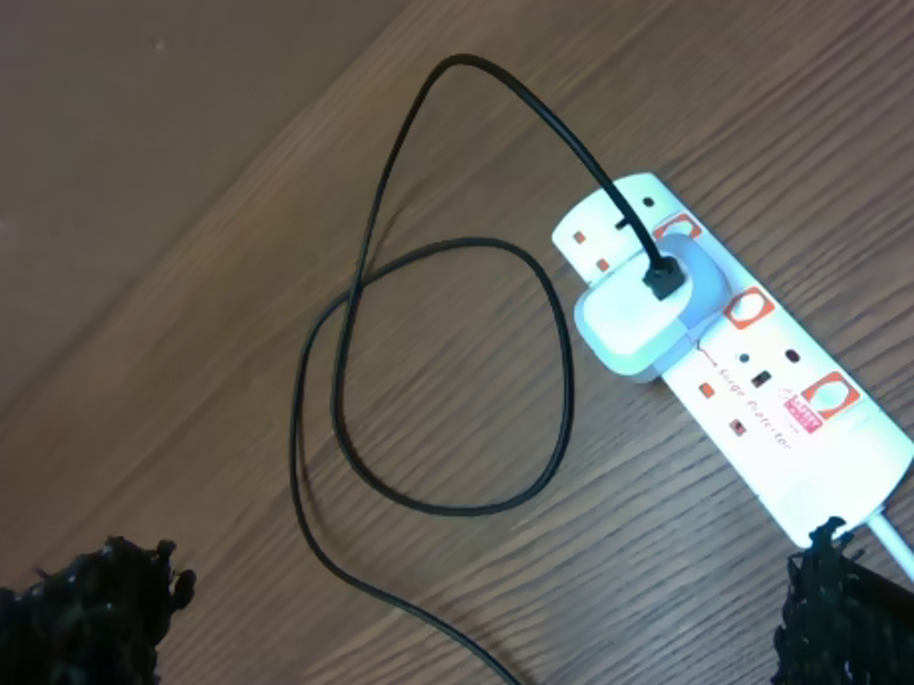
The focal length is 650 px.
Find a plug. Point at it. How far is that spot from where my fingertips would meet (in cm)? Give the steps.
Where the fingertips would meet: pixel (481, 578), depth ≈ 9.5 cm
Plug: pixel (640, 318), depth ≈ 29.8 cm
Forward = object depth - fingertip depth = 29.8 - 9.5 = 20.3 cm
Right of the fingertips ≈ 7.3 cm
Down from the fingertips ≈ -4.6 cm
Distance = sqrt(forward^2 + right^2 + down^2) = sqrt(20.3^2 + 7.3^2 + (-4.6)^2) = 22.1 cm
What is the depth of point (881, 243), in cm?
31.3
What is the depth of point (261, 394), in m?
0.48
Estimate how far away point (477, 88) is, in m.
0.45
